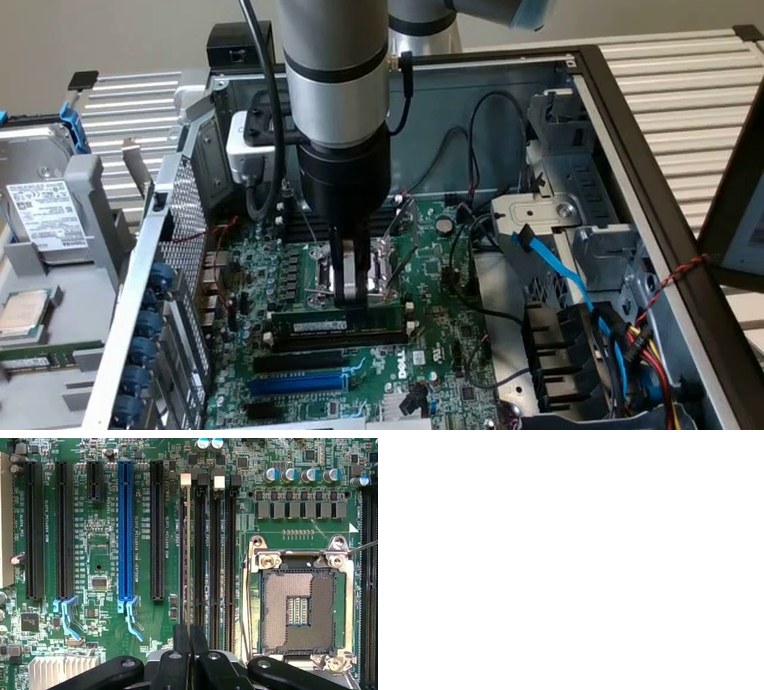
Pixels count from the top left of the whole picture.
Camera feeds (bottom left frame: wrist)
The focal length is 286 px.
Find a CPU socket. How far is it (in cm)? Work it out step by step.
Position in the image: (295, 607)
Opposite edges: (241, 605), (352, 604)
Size in the image = √((352 - 241)² + (605 - 604)²) = 111 px
Actual size ≈ 7.8 cm
Distance = focal length × actual size / size in the image = 286 × 7.8 / 111 = 20.1 cm
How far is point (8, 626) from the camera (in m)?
0.194
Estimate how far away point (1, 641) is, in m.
0.194
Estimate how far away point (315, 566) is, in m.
0.194
